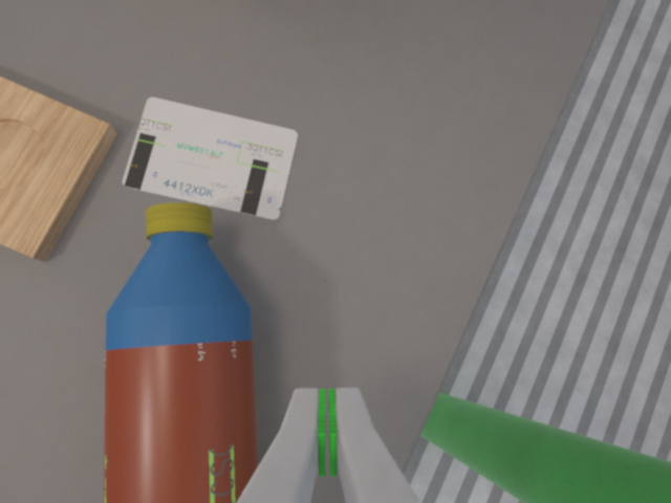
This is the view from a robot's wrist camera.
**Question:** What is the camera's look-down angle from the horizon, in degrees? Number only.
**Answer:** 78

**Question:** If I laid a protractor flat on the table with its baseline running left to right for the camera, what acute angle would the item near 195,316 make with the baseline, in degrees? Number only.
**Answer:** 86

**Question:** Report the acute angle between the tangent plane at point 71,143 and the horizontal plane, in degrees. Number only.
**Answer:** 0

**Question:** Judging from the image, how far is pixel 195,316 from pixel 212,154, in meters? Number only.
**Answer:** 0.111

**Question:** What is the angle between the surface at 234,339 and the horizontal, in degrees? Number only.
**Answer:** 54

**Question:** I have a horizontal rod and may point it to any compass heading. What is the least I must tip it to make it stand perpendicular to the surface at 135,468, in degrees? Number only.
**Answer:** 68

